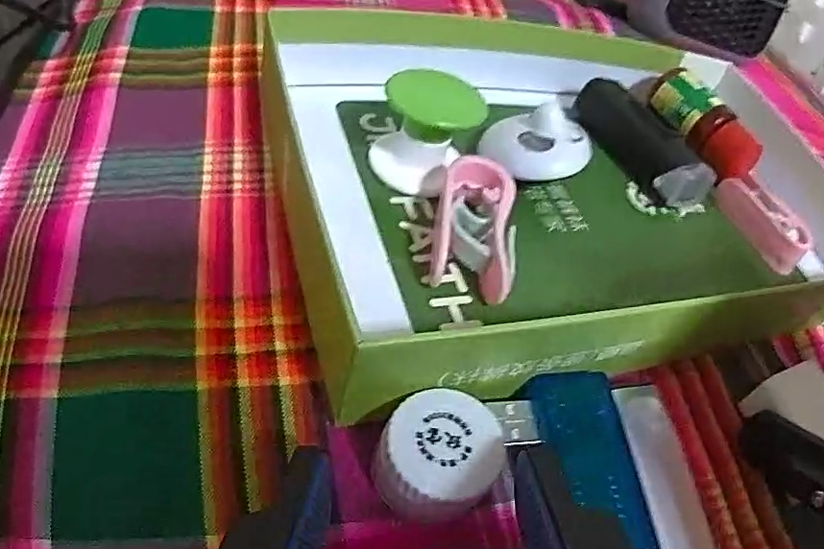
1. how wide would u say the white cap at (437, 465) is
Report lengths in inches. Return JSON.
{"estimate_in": 1.0}
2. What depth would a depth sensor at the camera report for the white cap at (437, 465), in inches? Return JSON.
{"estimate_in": 4.7}
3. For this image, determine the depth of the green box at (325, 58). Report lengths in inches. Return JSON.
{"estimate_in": 8.2}
